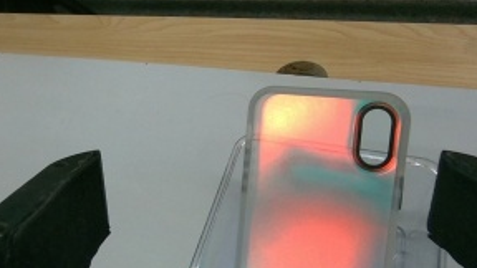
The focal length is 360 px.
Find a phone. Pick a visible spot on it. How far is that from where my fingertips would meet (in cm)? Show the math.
Where the fingertips would meet: at (262, 162), depth ≈ 11.2 cm
Phone: at (322, 187), depth ≈ 16.6 cm
Ahead = object depth - fingertip depth = 16.6 - 11.2 = 5.4 cm
Right of the fingertips ≈ 3.2 cm
Down from the fingertips ≈ 1.5 cm
Total distance = √(ahead² + right² + down²) = √(5.4² + 3.2² + 1.5²) = 6.5 cm
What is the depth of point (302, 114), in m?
0.172
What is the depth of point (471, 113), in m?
0.250
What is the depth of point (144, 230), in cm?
25.1
